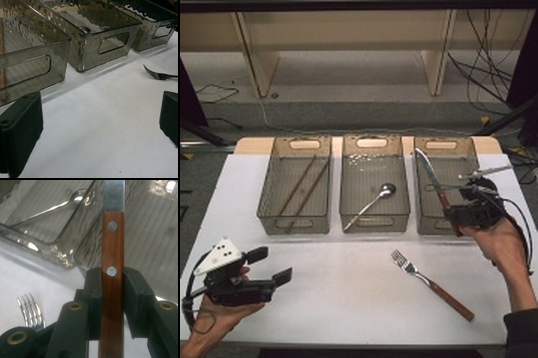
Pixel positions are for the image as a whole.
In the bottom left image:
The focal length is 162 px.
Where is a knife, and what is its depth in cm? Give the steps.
Location: (112, 254)
Endpoints: (101, 268), (123, 269)
Size in pixels = √((123 - 101)² + (269 - 268)²) = 22 px
Actual size ≈ 1.1 cm
Distance = focal length × actual size / size in pixels = 162 × 1.1 / 22 = 8.1 cm
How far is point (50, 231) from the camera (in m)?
0.257
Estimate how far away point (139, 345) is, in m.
0.190
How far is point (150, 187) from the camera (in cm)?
27.2
